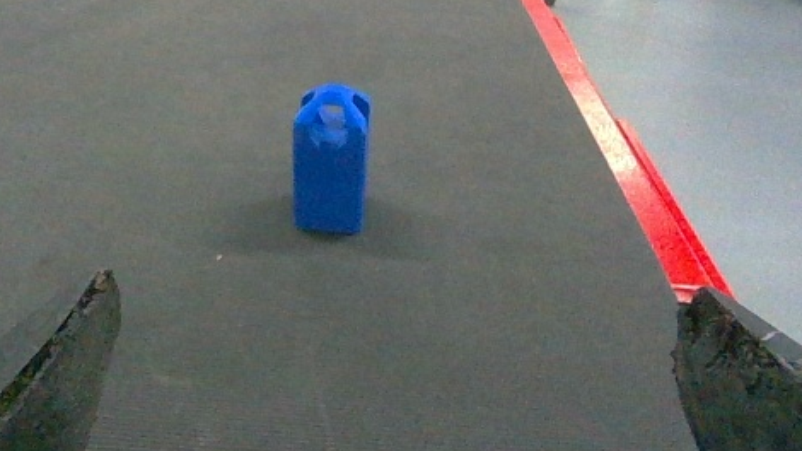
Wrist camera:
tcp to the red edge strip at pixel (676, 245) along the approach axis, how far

288 mm in the pointing direction.

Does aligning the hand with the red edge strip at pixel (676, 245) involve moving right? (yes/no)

Yes.

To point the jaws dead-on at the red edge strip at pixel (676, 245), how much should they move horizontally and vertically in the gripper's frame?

Move the gripper 213 mm to the right and 215 mm down.

